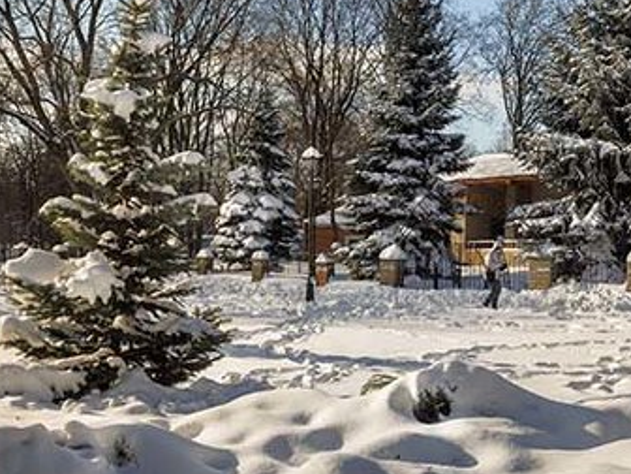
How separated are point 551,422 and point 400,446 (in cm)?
128

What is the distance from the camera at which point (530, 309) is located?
2373 cm

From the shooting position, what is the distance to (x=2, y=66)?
2973 cm

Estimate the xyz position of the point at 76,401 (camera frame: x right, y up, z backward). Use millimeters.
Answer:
(-2259, -1544, -9999)

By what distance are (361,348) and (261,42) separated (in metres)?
22.3

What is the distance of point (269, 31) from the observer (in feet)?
122

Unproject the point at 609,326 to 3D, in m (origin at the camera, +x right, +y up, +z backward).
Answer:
(5.24, -1.62, -19.63)

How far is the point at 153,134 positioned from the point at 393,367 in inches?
182

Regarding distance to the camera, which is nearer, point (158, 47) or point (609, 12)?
point (158, 47)

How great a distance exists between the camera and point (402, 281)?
29753 mm

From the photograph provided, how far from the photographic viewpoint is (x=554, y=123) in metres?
31.5

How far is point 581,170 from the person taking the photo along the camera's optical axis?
2886 cm

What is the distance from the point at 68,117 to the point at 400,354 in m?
14.8

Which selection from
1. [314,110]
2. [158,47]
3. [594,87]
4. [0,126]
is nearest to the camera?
[158,47]

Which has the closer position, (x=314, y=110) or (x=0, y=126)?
(x=314, y=110)

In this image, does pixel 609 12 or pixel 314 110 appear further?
pixel 314 110

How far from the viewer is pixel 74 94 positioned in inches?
1132

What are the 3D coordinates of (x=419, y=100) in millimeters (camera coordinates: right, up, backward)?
(3016, 3967, -32543)

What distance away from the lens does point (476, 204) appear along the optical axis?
41.9m

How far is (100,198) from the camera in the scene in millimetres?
10981

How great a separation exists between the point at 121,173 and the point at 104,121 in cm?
57

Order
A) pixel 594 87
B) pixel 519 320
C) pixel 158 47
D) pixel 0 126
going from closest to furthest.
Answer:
pixel 158 47 → pixel 519 320 → pixel 594 87 → pixel 0 126

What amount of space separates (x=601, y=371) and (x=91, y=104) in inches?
262
